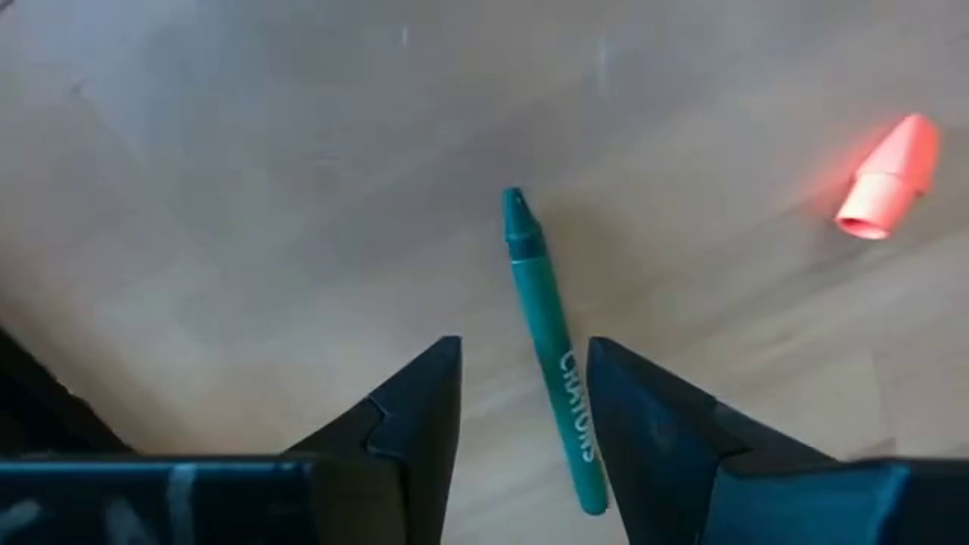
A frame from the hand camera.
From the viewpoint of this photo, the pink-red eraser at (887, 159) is 95 mm away.
